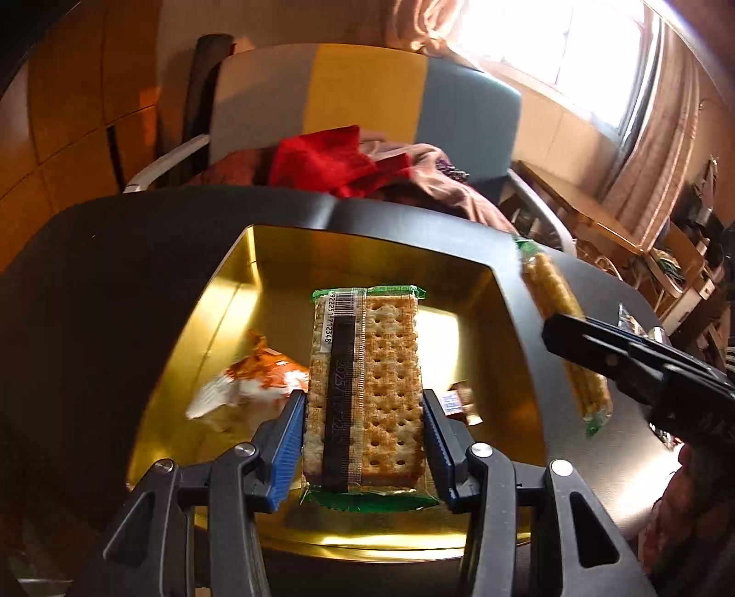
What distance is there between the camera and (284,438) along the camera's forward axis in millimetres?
83

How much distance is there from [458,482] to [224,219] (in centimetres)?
44.3

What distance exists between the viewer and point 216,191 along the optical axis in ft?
1.453

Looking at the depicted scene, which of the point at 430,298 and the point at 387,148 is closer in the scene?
the point at 430,298

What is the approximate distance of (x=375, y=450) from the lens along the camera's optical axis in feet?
0.308

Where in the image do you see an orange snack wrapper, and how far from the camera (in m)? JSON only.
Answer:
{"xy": [248, 385], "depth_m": 0.149}

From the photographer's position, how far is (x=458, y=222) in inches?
18.35

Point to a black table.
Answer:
(115, 275)

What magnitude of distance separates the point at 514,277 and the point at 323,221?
0.306m

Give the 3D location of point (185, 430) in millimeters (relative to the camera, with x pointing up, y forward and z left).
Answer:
(-86, 179, 138)

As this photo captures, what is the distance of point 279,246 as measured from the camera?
291mm

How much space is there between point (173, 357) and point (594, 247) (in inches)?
56.19

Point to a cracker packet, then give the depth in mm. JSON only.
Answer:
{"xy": [391, 367], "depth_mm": 111}

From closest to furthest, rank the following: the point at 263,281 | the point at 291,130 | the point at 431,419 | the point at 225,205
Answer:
the point at 431,419
the point at 263,281
the point at 225,205
the point at 291,130

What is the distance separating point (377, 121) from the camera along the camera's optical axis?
2.498ft

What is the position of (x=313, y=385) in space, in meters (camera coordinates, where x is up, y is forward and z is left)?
(-0.026, 0.109, 0.019)

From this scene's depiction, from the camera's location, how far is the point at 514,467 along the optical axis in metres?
0.066

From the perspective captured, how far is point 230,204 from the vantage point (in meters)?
0.413

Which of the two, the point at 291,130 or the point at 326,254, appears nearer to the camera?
the point at 326,254

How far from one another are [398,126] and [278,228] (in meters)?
0.766

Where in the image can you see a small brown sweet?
(461, 404)

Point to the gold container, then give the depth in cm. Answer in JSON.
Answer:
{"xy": [285, 256], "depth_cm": 30.1}
